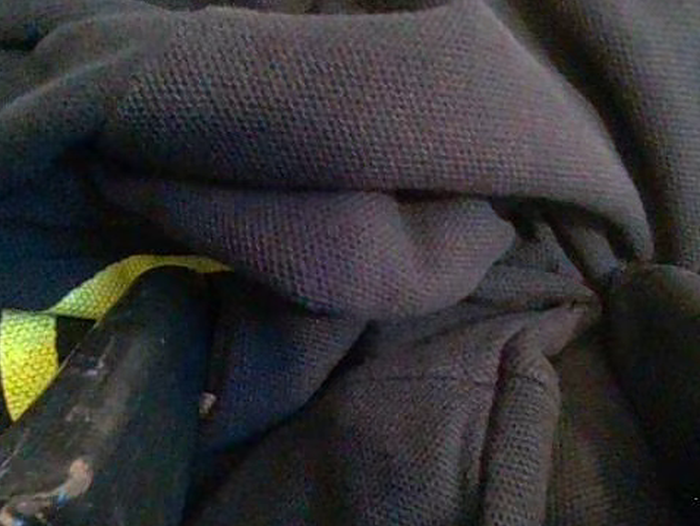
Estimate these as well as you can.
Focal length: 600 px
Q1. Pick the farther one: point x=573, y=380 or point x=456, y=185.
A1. Point x=573, y=380

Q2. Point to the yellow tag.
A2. x=30, y=353

